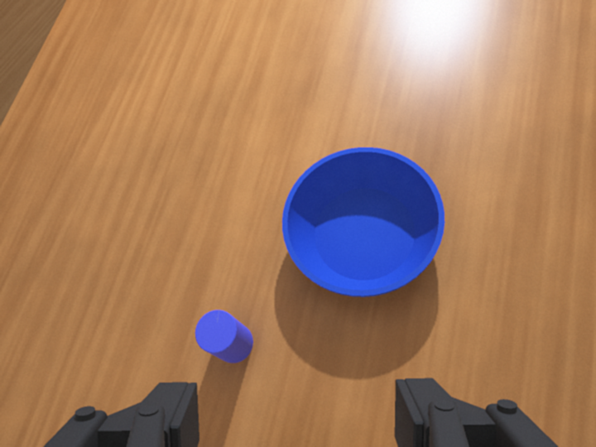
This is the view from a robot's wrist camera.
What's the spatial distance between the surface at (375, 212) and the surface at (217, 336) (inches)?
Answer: 4
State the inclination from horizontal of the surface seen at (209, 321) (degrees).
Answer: 0
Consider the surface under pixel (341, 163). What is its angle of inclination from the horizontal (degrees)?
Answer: 73
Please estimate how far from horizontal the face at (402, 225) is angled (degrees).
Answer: 0
